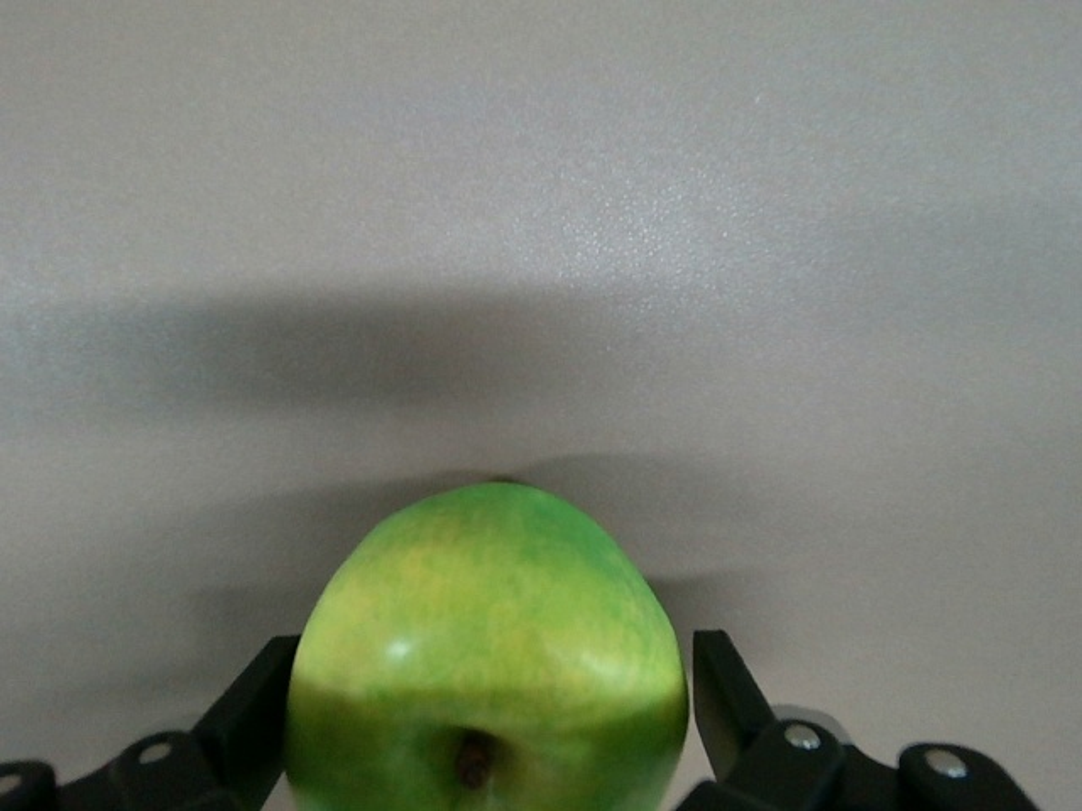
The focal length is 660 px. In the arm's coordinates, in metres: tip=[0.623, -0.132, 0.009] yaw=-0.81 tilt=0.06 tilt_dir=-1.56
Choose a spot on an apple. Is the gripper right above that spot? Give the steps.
Apple: pixel (491, 663)
Spot straight below the gripper: (501, 646)
Gap right in the image ≈ 0.000 m
Gap up in the image ≈ 0.025 m (measured parallel to the ground, though from here the point appears below the landing spot)
Image right, in the arm's axes = (cos(yaw), sin(yaw)) = (cos(-0.81), sin(-0.81)) = (0.689, -0.724)
Image up, in the arm's axes = (-sin(yaw), cos(yaw)) = (0.724, 0.689)
Move = gap right × image right + gap up × image up = 0.000 × (0.689, -0.724) + 0.025 × (0.724, 0.689) = (0.018, 0.017) m
Goal = tip + move = (0.623, -0.132) + (0.018, 0.017) = (0.641, -0.115) m
Distance to move = √(0.018² + 0.017²) = 0.025 m
Lined up (within 0.02 m)? 0.025 ≥ 0.02, so no
